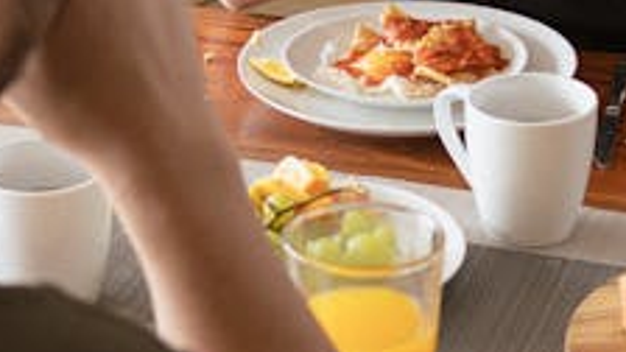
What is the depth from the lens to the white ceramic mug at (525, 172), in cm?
143.8
